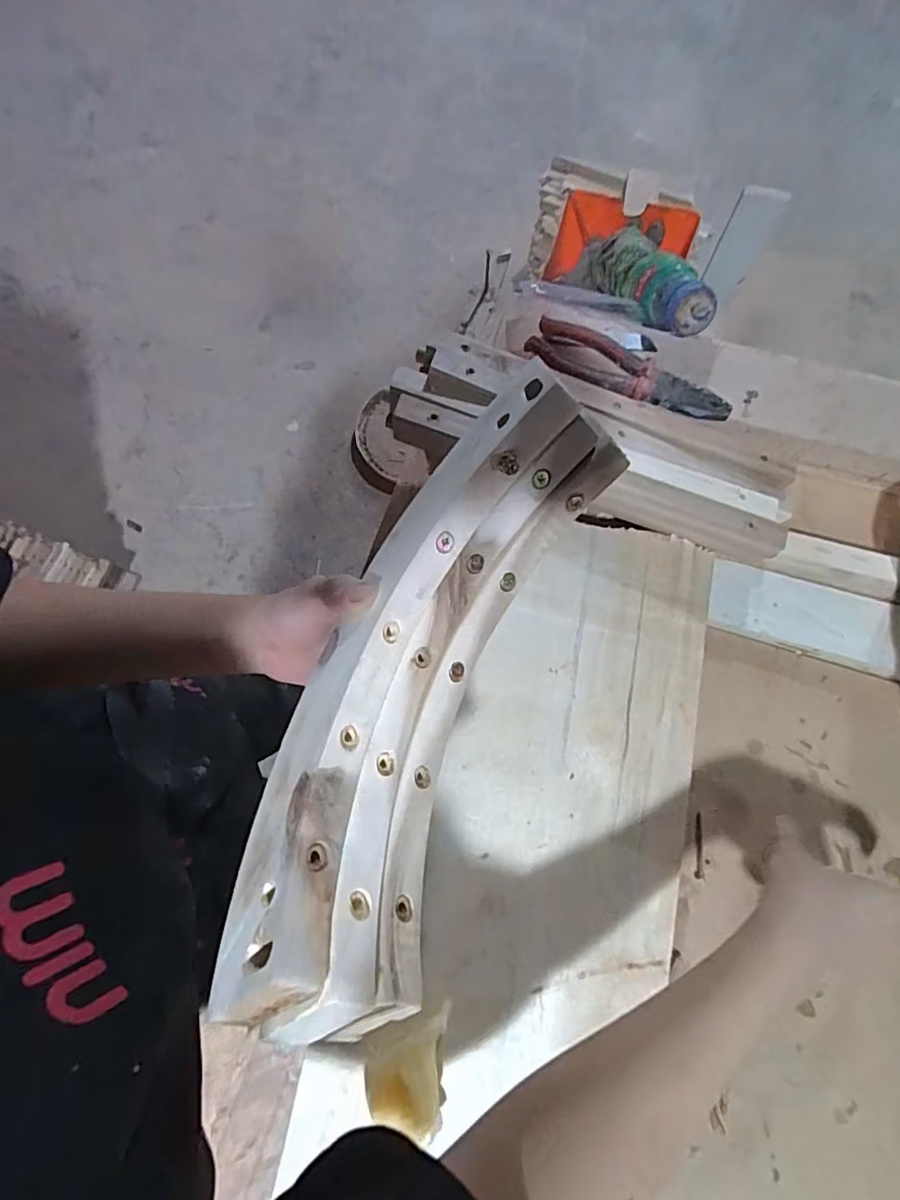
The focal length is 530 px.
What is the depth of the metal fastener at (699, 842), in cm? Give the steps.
Edge pixels: (699, 812), (699, 880)
Actual size ~ 5.2 cm
Size in pixels = 880 - 812 = 68 px
Depth = focal length * actual size / size in pixels = 530 * 5.2 / 68 = 40.5 cm
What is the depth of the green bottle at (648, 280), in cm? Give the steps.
Edge pixels: (586, 244), (716, 311)
Actual size ~ 14.8 cm
Size in pixels = sqrt((716 - 586)**2 + (311 - 244)**2) = 146 px
Depth = focal length * actual size / size in pixels = 530 * 14.8 / 146 = 53.7 cm
